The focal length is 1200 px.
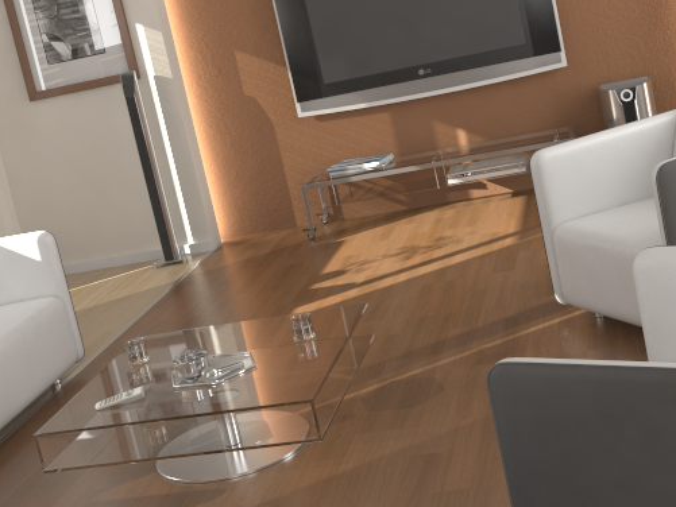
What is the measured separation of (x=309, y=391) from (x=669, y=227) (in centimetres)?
128

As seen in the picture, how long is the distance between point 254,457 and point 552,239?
143 centimetres

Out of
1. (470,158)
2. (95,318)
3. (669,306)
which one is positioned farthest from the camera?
(470,158)

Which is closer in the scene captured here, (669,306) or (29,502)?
(669,306)

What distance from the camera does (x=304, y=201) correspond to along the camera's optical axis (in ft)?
22.6

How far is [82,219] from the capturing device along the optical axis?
7391 mm

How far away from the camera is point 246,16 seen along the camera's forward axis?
280 inches

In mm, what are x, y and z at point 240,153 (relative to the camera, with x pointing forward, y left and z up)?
(7336, 599, 620)

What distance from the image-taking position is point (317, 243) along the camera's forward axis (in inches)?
269

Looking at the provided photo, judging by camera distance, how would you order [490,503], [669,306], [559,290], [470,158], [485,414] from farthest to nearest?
[470,158] → [559,290] → [485,414] → [490,503] → [669,306]

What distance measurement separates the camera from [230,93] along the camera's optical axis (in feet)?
23.8

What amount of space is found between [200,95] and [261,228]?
35.8 inches

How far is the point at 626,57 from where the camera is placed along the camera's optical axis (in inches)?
265

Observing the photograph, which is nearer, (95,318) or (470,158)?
(95,318)

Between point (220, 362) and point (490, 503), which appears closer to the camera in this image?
point (490, 503)

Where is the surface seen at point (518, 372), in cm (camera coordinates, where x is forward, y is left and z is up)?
(236, -35, -23)

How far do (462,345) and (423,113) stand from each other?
274 cm

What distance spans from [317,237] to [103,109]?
1533mm

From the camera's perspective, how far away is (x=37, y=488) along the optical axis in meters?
4.07

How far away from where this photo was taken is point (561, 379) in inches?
90.5

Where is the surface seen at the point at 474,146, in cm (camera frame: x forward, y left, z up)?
(682, -78, 61)

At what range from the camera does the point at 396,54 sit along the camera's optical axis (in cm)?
689

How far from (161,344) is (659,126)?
207 cm
